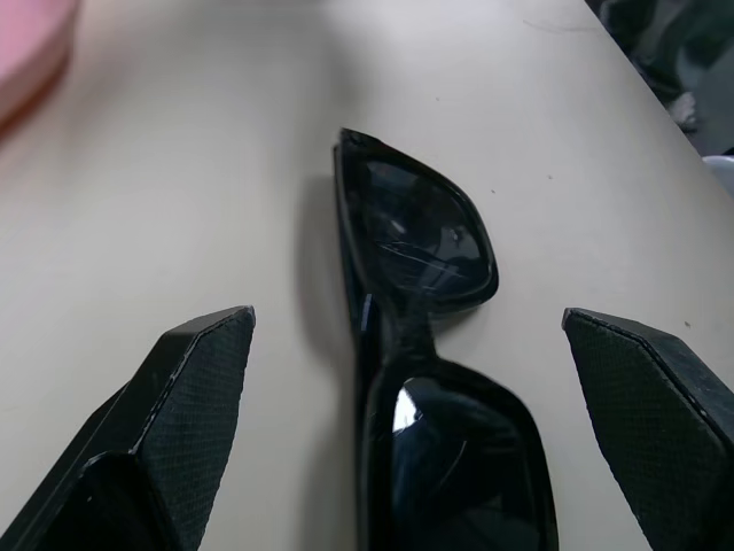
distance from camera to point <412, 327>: 11cm.
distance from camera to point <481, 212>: 16cm.
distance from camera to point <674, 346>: 7cm.
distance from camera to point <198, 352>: 7cm.
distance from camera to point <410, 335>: 11cm.
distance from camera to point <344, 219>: 13cm.
